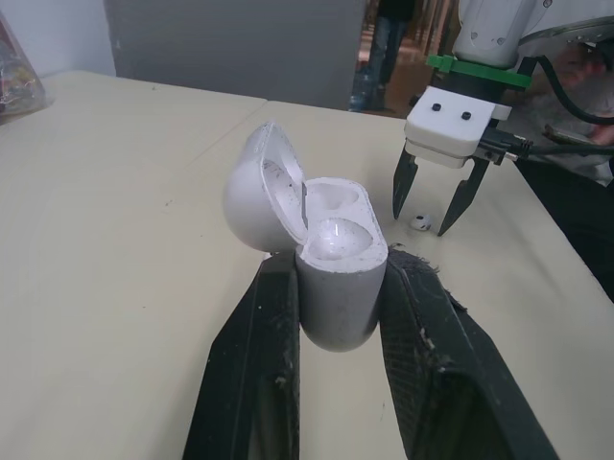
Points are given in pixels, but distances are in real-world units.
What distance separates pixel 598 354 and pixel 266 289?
0.26 m

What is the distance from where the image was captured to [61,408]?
0.18 m

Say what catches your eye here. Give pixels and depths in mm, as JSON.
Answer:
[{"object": "case", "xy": [331, 287], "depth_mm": 78}]

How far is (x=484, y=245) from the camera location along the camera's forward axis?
328mm

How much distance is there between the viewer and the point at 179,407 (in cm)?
18.1

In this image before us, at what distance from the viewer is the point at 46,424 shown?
169 mm

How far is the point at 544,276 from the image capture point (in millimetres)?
301

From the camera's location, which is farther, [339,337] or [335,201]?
[335,201]

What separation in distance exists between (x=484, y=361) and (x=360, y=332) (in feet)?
0.10

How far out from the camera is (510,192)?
424mm

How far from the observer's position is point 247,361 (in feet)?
0.20

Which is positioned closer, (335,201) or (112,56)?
(335,201)

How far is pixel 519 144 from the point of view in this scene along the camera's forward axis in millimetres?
237

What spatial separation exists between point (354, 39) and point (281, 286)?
855 millimetres

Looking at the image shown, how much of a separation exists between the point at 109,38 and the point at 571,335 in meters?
0.90

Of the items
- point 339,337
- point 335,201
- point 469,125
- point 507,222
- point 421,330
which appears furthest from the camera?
point 507,222

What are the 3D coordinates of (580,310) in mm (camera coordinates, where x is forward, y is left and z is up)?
(272, -197, -59)

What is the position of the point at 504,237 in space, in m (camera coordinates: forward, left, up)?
(0.343, -0.178, -0.007)
